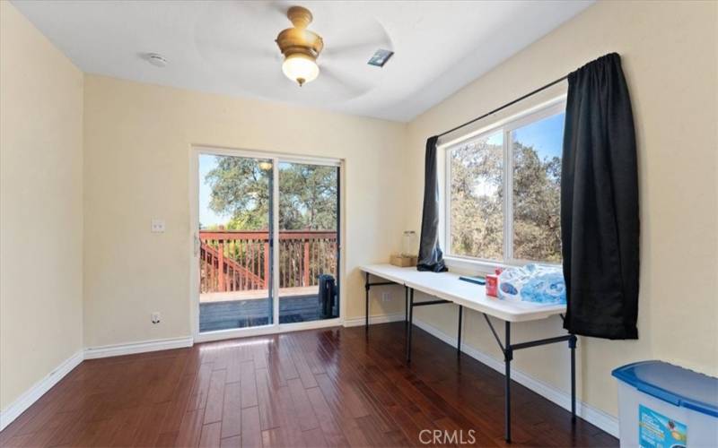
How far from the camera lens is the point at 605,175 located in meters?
1.72

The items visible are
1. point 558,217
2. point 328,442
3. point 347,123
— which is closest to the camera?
point 328,442

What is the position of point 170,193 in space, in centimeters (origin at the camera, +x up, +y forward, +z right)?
(30, 305, -186)

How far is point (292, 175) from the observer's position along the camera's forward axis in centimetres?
362

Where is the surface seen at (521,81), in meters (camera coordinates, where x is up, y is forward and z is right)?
(1.09, 2.36, 1.24)

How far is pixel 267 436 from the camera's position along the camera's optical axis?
1768mm

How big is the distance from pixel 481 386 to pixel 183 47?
3442 mm

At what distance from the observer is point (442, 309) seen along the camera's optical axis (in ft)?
10.9

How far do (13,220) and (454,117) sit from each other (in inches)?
139

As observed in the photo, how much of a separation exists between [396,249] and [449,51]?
234 centimetres

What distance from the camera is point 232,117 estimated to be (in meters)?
3.25

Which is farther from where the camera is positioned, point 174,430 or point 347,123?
point 347,123

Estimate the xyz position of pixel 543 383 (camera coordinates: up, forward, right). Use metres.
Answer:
(-1.13, 2.19, 1.30)

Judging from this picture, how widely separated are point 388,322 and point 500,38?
10.3 ft

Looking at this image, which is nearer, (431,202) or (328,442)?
(328,442)

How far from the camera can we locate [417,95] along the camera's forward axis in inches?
126

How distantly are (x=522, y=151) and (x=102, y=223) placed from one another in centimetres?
372

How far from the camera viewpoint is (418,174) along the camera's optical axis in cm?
378

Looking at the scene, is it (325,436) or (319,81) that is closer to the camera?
(325,436)

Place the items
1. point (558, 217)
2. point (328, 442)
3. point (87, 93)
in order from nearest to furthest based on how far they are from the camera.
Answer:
point (328, 442) < point (558, 217) < point (87, 93)

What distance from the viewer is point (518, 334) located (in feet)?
7.92

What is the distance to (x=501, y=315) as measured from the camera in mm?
1748

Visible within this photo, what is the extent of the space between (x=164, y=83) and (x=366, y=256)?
9.10ft
